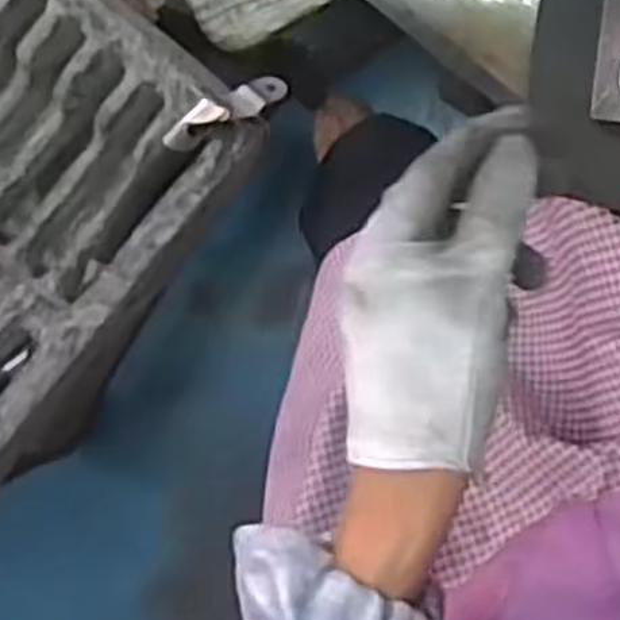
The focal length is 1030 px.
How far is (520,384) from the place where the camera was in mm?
579

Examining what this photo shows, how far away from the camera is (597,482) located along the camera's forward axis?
481mm

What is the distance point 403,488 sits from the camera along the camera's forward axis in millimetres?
348

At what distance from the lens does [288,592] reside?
1.144 ft

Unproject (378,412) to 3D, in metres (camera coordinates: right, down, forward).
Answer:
(0.024, 0.033, 0.350)

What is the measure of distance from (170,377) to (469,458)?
1034 millimetres

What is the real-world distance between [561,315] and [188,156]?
0.265 m

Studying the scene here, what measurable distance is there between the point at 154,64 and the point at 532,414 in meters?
0.329

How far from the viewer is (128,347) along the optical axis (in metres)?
1.310

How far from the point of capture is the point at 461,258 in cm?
34.8

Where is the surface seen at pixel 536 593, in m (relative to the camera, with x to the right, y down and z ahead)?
(0.093, 0.114, 0.427)

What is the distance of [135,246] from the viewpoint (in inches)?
27.32

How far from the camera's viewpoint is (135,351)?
51.86 inches

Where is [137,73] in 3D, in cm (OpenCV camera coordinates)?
(-11.1, -15.4, 67.6)

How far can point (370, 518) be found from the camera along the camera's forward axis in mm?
354
